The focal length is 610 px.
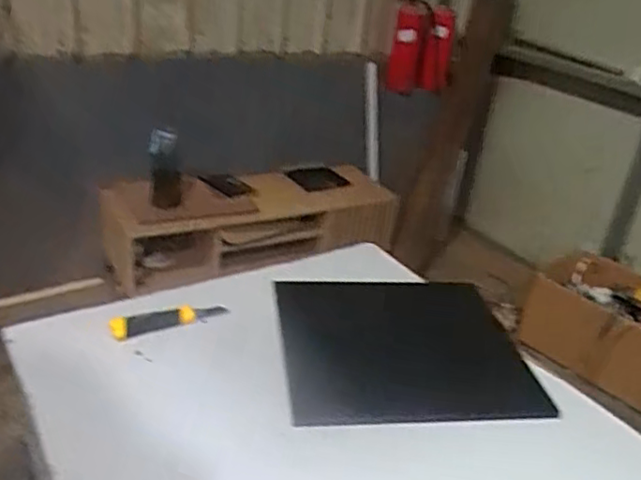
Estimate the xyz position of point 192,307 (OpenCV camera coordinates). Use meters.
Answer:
(-0.210, 0.110, 1.004)

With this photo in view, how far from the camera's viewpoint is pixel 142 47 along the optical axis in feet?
7.209

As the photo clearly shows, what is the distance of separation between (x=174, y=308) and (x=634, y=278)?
2069mm

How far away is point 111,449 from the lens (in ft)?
2.978

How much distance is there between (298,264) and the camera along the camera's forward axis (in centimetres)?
120.4

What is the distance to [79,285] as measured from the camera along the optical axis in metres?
2.317

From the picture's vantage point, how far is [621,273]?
2.408 metres

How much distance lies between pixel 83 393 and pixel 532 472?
655 mm

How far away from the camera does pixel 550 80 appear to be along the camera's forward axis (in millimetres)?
2285

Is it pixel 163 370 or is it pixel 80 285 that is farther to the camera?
pixel 80 285

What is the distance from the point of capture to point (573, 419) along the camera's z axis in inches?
34.40

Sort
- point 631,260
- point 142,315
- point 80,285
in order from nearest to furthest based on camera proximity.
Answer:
point 142,315 < point 80,285 < point 631,260

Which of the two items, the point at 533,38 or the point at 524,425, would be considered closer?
the point at 524,425

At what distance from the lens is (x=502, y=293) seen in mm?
2679

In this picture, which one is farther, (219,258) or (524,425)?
(219,258)

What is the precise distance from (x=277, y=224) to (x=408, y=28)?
900 mm

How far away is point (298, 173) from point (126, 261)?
2.523ft

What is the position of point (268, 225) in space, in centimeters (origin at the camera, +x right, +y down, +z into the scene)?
(-21.1, -5.9, 248.0)

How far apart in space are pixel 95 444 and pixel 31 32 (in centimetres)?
186.7

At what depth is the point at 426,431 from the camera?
0.844 metres

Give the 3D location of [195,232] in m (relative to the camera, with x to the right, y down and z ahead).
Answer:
(-0.487, -0.031, 2.380)

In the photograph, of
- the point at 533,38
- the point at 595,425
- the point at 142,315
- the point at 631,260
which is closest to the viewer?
the point at 595,425

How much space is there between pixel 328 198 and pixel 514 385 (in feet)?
4.989
